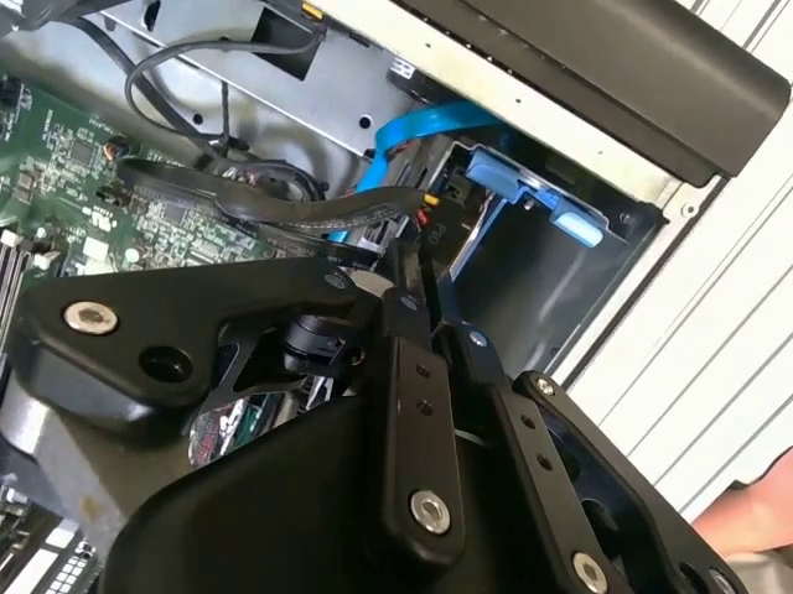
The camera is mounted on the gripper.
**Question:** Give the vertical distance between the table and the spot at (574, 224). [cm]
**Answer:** Approximately 15.4cm.

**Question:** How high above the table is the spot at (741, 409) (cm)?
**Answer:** Approximately 0.0cm.

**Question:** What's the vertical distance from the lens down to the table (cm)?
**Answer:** Approximately 30.4cm.

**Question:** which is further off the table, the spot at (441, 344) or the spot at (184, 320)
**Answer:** The spot at (184, 320).

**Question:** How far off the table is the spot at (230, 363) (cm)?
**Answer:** Approximately 22.1cm.

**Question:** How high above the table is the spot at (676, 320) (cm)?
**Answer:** Approximately 0.0cm.

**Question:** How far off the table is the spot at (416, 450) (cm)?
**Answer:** Approximately 24.3cm.

